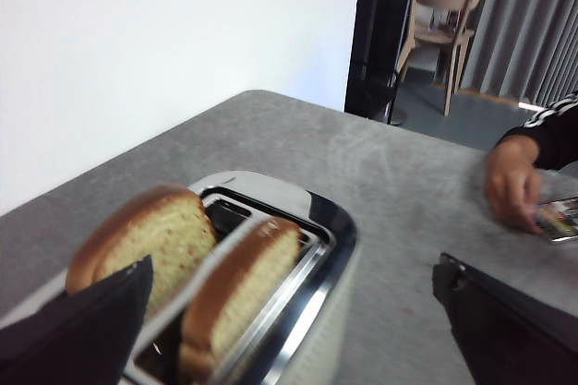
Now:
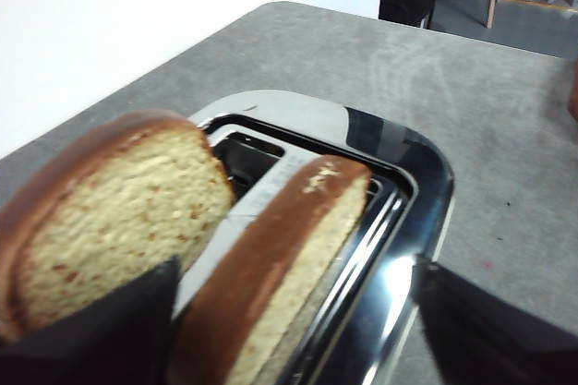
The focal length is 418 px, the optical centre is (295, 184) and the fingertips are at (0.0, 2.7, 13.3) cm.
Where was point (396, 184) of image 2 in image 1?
[321, 238]
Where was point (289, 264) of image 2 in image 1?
[249, 273]
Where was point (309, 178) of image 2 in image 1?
[262, 228]
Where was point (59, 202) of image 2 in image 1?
[122, 235]
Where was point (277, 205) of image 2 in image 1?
[243, 242]
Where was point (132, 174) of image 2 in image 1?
[159, 222]
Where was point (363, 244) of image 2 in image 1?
[295, 272]
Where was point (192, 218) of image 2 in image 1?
[189, 253]
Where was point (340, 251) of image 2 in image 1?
[281, 275]
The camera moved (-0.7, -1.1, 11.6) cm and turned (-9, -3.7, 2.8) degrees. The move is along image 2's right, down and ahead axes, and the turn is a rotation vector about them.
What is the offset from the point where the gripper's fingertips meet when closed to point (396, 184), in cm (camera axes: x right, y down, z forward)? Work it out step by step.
Same point in image 1: (321, 238)
Lens distortion: small
Corrected for the turn = (321, 238) rotated by (9, 3.7, -2.8) degrees = (349, 170)
Parallax in x = 349 - 396 = -47 px
Pixels from centre = 349 - 295 = 54 px
Depth = (focal length * move right - pixels from centre * move ahead) / parallax = (418 * (-0.7) - 54 * 11.6) / (-47) = (-292.6 - 626.4) / (-47) = -919 / (-47) = 19.6 cm
Right of the camera = (x - centre x) * depth / focal length = (396 - 295) * 19.6 / 418 = 4.7 cm
Down from the camera = (y - centre y) * depth / focal length = (184 - 184) * 19.6 / 418 = 0.0 cm
From the fingertips = (right, down, depth) - fingertips = (4.7, 0.0, 19.6) - (0.0, 2.7, 13.3) = (4.7, -2.7, 6.3) cm
If I closed now, would that point be between the fingertips? no
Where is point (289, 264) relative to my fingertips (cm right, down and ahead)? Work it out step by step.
Same point in image 1: (249, 273)
Lens distortion: small
Corrected for the turn = (249, 273) rotated by (9, 3.7, -2.8) degrees = (280, 207)
Parallax in y = 207 - 264 = -57 px
Pixels from centre = 207 - 184 = 23 px
Depth = (focal length * move down - pixels from centre * move ahead) / parallax = (418 * (-1.1) - 23 * 11.6) / (-57) = (-459.8 - 266.8) / (-57) = -726.6 / (-57) = 12.7 cm
Right of the camera = (x - centre x) * depth / focal length = (289 - 295) * 12.7 / 418 = -0.2 cm
Down from the camera = (y - centre y) * depth / focal length = (264 - 184) * 12.7 / 418 = 2.4 cm
From the fingertips = (right, down, depth) - fingertips = (-0.2, 2.4, 12.7) - (0.0, 2.7, 13.3) = (-0.2, -0.3, -0.6) cm
If I closed now, would that point be between the fingertips? yes
